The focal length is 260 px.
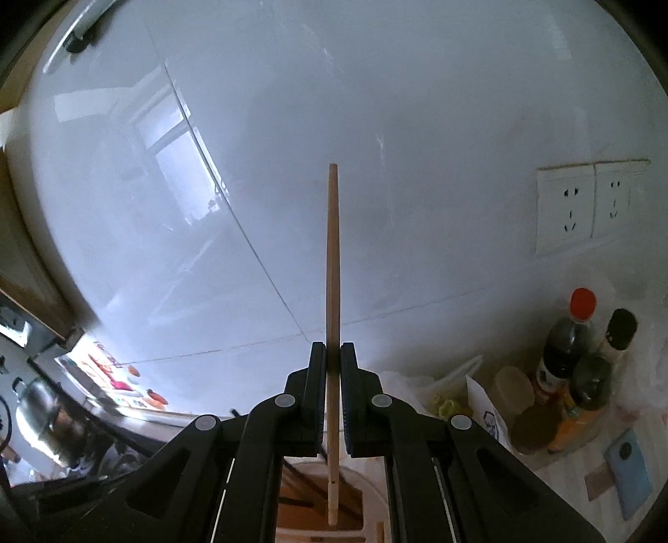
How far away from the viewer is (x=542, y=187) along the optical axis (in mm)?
164

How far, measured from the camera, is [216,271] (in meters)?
0.248

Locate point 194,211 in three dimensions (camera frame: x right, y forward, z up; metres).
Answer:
(-0.134, 0.214, 0.069)

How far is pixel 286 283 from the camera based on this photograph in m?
0.248

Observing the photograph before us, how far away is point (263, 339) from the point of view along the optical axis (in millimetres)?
292

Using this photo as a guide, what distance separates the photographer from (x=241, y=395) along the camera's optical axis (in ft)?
1.220

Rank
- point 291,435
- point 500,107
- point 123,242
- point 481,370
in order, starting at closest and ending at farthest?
point 291,435 → point 500,107 → point 123,242 → point 481,370

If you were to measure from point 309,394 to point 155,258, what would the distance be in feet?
0.866

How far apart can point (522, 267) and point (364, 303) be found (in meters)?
0.172

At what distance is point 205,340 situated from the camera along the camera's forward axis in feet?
1.008

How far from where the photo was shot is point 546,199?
0.554ft

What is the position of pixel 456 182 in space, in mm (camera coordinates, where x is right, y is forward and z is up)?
(101, 181, 83)

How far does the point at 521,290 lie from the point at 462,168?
15.1 cm

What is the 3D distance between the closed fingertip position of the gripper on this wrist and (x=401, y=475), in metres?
0.083

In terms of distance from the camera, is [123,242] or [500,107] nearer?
[500,107]

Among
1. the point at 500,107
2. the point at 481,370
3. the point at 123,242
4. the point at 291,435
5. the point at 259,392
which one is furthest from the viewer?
the point at 259,392

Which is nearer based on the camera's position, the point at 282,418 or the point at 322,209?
the point at 282,418

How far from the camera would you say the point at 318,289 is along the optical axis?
24.8 cm

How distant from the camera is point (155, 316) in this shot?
0.297m

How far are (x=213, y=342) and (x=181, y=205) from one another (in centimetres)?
18.1

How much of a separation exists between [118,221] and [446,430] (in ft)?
1.159

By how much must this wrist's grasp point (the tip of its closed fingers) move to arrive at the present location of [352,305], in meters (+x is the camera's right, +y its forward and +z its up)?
(0.018, 0.124, 0.015)

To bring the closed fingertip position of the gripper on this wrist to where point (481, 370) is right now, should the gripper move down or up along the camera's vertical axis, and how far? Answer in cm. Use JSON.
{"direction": "down", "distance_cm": 7.7}

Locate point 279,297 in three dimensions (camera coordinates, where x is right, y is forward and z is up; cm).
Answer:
(-5.5, 25.8, -1.4)

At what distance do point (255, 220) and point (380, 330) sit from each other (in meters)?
0.167

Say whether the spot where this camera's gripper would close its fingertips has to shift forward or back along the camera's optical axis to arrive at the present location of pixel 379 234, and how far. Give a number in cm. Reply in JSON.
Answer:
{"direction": "forward", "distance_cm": 8.4}

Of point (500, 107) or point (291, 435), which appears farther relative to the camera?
point (500, 107)
